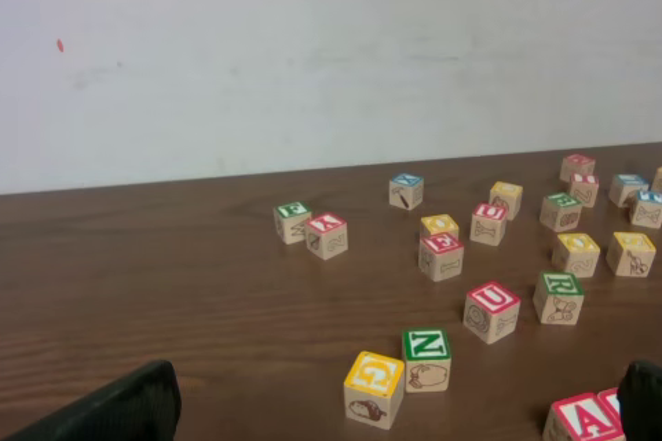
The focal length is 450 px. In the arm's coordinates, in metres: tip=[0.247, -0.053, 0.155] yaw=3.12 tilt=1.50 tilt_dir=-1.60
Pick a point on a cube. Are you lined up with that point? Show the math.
Cube: at (584, 427)
Spot straight below the gripper: below the picture
Offset right in the picture ≈ 0.108 m
Offset up in the picture ≈ 0.088 m
Picture right, in the arm's axes = (cos(yaw), sin(yaw)) = (cos(3.12), sin(3.12)) = (-1.000, 0.022)
Picture up, in the arm's axes = (-sin(yaw), cos(yaw)) = (-0.022, -1.000)
Move = offset right × picture right + offset up × picture up = 0.108 × (-1.000, 0.022) + 0.088 × (-0.022, -1.000) = (-0.110, -0.086) m
New position = tip + move = (0.247, -0.053) + (-0.110, -0.086) = (0.137, -0.139) m
Length of the move = √((-0.110)² + (-0.086)²) = 0.140 m
Lined up (within 0.02 m)? 0.140 ≥ 0.02, so no
